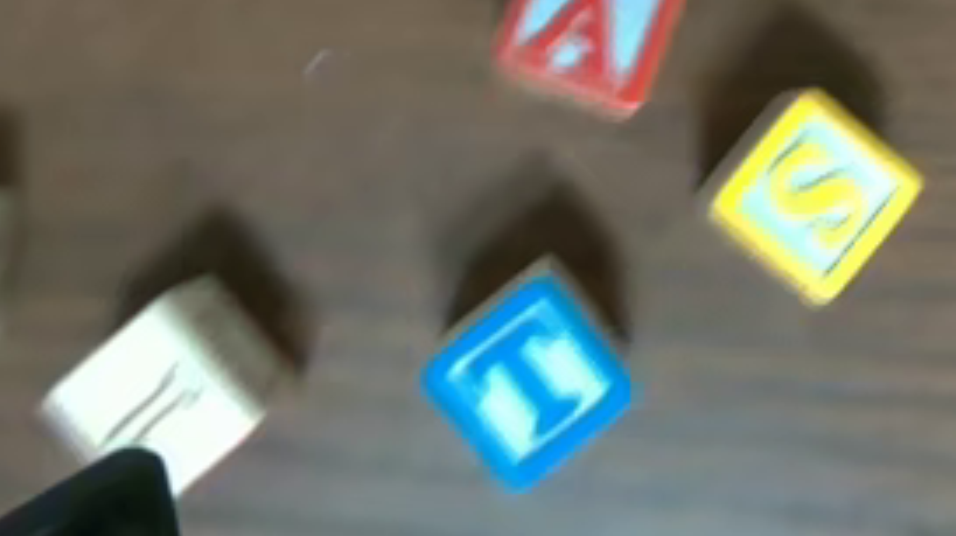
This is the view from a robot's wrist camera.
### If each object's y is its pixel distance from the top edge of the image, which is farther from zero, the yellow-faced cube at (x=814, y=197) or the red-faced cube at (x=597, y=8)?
The yellow-faced cube.

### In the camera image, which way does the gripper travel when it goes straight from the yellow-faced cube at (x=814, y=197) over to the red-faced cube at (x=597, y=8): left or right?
Left.

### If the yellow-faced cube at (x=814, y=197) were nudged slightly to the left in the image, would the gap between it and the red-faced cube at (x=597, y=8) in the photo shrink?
Yes.

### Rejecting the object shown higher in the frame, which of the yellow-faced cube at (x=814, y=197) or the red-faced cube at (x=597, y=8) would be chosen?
The yellow-faced cube.

